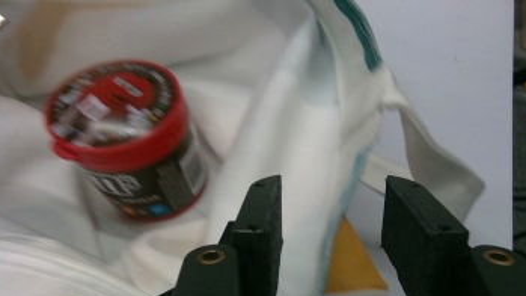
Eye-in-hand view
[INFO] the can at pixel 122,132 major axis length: 8.7 centimetres
